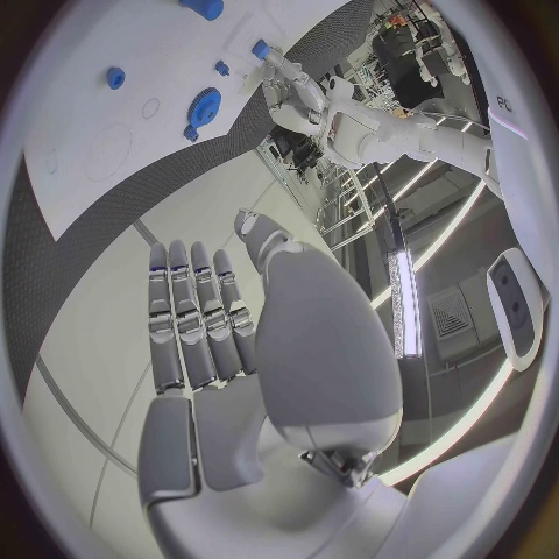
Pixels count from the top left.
Measured from the camera, the spot at [220, 131] is thirty-two centimetres away.
The spot at [394, 257] is more remote from the camera than the spot at [153, 181] by thirty-four centimetres.
Looking through the camera, the spot at [233, 183] is about one hundred thirteen centimetres away.
Relative to the camera, the spot at [270, 182] sits at a depth of one hundred thirty-three centimetres.
The depth at the spot at [246, 189] is one hundred twenty-one centimetres.
The straight-line distance between the spot at [246, 189] and the spot at [220, 131] is ninety-four centimetres.
Looking through the camera, the spot at [299, 224] is about one hundred thirty-four centimetres away.
